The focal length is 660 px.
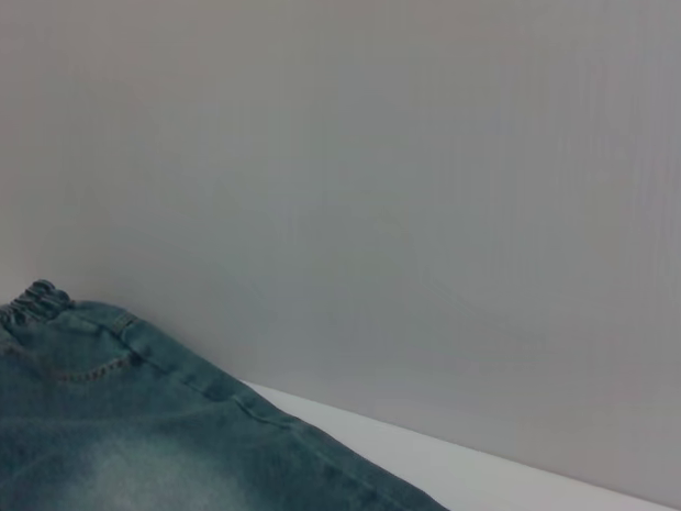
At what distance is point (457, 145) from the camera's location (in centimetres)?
36.7

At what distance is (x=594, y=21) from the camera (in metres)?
0.317

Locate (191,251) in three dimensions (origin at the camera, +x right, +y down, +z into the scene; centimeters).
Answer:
(-10.8, -0.3, 48.3)

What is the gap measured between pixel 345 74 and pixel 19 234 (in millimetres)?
334

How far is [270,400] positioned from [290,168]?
0.573ft

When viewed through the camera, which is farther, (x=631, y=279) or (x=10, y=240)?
(x=10, y=240)

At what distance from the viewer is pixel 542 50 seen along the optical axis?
0.331 metres

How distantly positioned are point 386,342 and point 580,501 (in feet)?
0.489

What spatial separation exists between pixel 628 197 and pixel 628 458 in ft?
0.525

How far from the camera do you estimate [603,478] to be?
404 millimetres

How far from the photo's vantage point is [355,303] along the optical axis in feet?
1.430

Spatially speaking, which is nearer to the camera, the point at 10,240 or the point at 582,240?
the point at 582,240

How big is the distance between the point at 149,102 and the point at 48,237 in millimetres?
169

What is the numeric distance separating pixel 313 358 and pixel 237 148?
0.155 metres

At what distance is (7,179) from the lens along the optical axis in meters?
0.540

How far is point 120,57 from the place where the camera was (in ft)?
1.469

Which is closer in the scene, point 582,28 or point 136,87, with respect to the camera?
point 582,28

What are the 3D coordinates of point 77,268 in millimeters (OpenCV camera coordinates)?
(-213, 11, 544)

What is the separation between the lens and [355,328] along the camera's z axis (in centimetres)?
44.3

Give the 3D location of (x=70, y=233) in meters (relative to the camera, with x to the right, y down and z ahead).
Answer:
(-0.214, -0.017, 0.532)

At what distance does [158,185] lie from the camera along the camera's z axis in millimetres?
474
